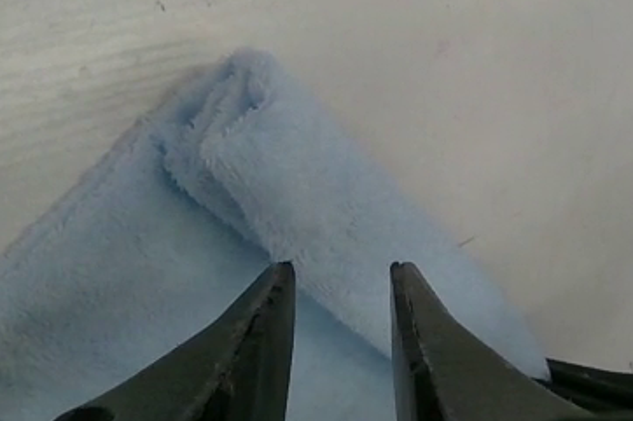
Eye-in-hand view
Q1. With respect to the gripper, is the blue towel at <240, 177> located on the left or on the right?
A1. left

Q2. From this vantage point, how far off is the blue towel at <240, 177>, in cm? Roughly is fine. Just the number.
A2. 21

